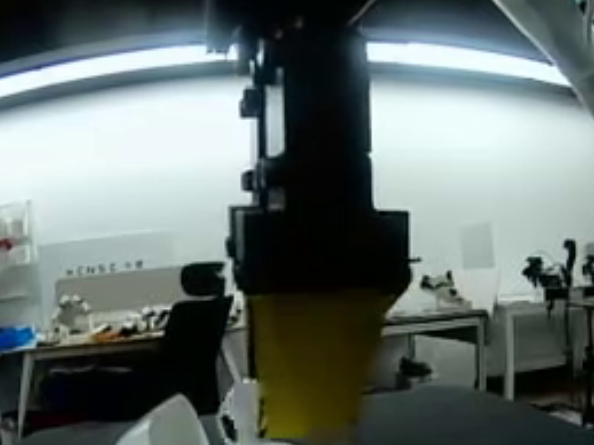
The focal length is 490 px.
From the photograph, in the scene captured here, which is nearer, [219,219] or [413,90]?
[219,219]

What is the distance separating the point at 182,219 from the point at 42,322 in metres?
1.155

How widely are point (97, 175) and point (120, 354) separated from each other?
4.140 feet

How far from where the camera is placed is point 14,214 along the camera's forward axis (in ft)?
9.579

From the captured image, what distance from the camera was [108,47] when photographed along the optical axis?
2.837 m

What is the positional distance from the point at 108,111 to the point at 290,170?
345.1 cm

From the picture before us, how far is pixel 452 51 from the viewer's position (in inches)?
120.23

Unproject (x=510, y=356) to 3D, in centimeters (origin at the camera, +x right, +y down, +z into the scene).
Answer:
(141.1, 81.2, 286.8)

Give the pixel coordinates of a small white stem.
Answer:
(239, 411)

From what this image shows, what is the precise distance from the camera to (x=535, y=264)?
2860mm

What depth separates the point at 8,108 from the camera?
308.9 centimetres

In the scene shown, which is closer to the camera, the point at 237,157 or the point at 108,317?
the point at 108,317

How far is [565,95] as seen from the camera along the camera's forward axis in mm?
3709

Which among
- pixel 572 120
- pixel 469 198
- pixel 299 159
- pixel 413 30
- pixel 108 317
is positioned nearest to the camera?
pixel 299 159

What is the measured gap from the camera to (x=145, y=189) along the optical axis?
3097 millimetres

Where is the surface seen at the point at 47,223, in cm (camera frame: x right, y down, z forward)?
(-166.3, -6.0, 296.3)

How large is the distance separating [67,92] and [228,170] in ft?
4.401

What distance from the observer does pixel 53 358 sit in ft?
8.357
